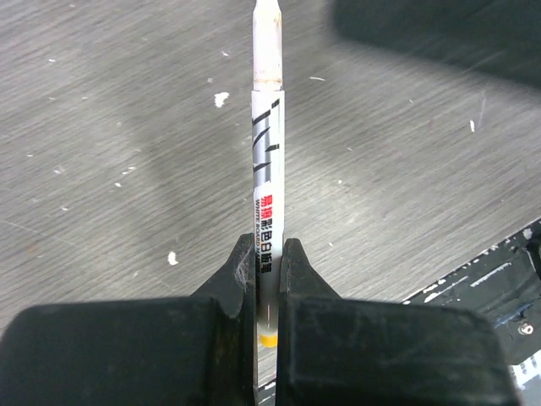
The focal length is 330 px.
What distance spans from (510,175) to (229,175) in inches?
8.58

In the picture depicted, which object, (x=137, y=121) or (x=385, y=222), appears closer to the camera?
(x=137, y=121)

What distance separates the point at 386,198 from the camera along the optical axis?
238 millimetres

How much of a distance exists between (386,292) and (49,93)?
0.26 meters

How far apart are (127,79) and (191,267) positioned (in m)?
0.12

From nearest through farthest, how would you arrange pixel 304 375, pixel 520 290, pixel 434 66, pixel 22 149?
pixel 304 375, pixel 22 149, pixel 434 66, pixel 520 290

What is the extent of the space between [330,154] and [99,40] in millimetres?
157

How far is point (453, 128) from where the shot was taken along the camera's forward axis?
24.1cm

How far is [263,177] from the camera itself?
0.10m

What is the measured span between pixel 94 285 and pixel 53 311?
0.644ft

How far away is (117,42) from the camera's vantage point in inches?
7.55

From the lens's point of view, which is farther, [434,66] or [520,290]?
[520,290]

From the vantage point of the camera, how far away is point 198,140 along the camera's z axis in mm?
208

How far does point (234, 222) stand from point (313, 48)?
124 mm

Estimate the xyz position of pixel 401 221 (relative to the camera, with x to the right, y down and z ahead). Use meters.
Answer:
(0.095, 0.012, 0.242)

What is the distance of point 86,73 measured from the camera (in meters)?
0.19

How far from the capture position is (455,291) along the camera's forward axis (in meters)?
0.26

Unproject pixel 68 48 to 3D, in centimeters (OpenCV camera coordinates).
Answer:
(-11.6, -8.9, 18.7)

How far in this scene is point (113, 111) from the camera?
0.20 m

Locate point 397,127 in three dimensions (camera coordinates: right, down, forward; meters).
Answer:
(0.089, -0.054, 0.232)

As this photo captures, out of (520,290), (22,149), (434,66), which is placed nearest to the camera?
(22,149)

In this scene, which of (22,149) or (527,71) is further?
(527,71)

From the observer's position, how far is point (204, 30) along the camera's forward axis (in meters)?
0.20
